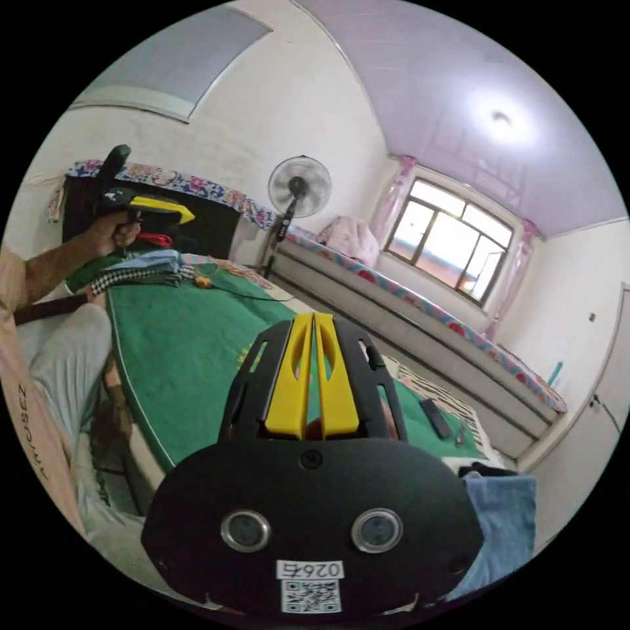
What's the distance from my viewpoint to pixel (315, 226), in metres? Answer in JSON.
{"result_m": 2.492}

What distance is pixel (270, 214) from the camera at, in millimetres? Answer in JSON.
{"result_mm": 1617}

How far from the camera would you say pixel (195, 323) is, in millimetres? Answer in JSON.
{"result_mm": 554}

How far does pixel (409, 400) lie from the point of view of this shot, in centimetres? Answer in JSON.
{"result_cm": 62.5}

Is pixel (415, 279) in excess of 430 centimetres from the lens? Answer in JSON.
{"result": false}

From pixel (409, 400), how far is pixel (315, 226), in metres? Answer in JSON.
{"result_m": 2.538}

